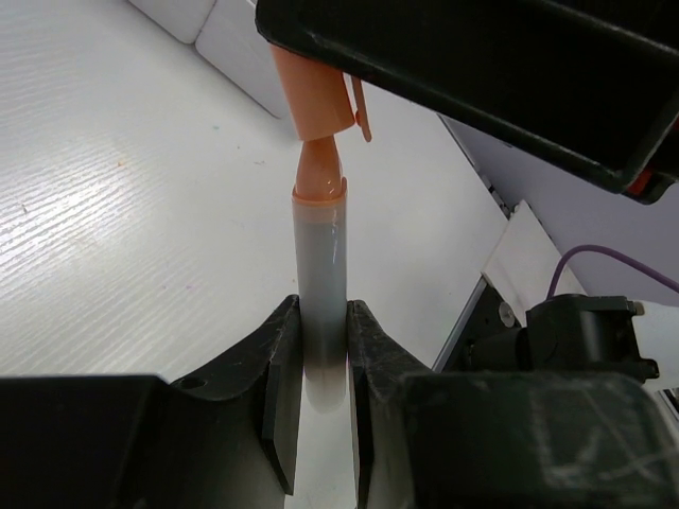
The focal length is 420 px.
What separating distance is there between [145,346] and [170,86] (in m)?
0.192

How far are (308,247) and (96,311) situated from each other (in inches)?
7.11

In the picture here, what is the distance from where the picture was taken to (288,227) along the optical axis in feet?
1.101

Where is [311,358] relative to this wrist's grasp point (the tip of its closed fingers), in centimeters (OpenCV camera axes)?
(-0.2, 1.0, -4.0)

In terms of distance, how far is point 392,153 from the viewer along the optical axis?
454 mm

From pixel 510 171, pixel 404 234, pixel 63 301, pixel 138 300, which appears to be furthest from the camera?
pixel 510 171

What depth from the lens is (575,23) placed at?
0.240 feet

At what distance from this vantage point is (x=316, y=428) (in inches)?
4.25

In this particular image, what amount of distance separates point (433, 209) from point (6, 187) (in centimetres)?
37.9

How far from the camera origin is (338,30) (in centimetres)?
7.8

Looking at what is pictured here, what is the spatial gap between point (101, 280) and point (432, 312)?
0.292 m

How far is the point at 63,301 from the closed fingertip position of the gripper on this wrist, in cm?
16.6

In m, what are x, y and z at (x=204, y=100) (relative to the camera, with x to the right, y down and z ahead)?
(-0.108, -0.125, 0.323)

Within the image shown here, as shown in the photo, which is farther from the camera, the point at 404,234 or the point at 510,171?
the point at 510,171

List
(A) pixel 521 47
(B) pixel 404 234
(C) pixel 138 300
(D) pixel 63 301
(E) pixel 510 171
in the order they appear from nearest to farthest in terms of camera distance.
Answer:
(A) pixel 521 47 < (D) pixel 63 301 < (C) pixel 138 300 < (B) pixel 404 234 < (E) pixel 510 171

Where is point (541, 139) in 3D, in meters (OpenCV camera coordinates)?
(0.039, -0.023, 0.080)

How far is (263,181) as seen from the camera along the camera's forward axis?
334 mm

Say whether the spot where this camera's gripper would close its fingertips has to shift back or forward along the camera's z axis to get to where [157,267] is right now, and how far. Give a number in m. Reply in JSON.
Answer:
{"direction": "forward", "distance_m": 0.113}

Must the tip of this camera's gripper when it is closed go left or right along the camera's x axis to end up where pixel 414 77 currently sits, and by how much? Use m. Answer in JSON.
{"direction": "right", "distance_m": 0.020}

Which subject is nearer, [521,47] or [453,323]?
[521,47]

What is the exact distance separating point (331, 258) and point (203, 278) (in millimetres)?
188

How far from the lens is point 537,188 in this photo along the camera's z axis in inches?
23.53

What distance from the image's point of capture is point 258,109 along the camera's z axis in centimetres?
35.5

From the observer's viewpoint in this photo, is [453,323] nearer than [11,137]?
No

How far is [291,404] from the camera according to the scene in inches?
2.96

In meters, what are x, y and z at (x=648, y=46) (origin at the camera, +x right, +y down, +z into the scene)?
(0.053, -0.037, 0.071)

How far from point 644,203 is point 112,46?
33.2 cm
